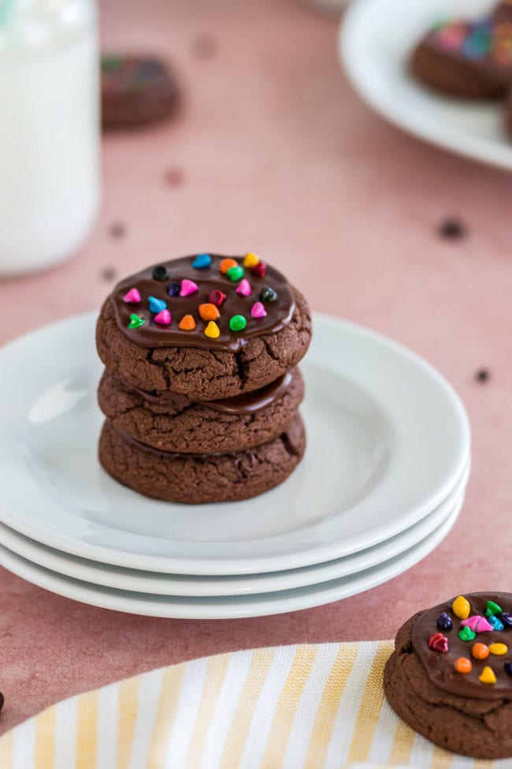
the depth at the bottom cookie in stack seen at (201,441)?
Answer:
50 centimeters
Depth estimate for the chocolate cookie seen at (203,326), please.
Answer:
49 centimeters
quick q: the chocolate ganache topping seen at (203,290) under 30 centimeters from the cam? Write 1 for yes and 0 for no.
Answer:
0
I want to know how far the spot at pixel (399,382) is from the camera.
Answer:
55 centimeters
Where along the depth axis is the spot at pixel (64,387), counting from the camera?
Answer:
56 centimeters
Tell me the distance from the camera to the spot at pixel (131,658).
Answer:
48 centimeters
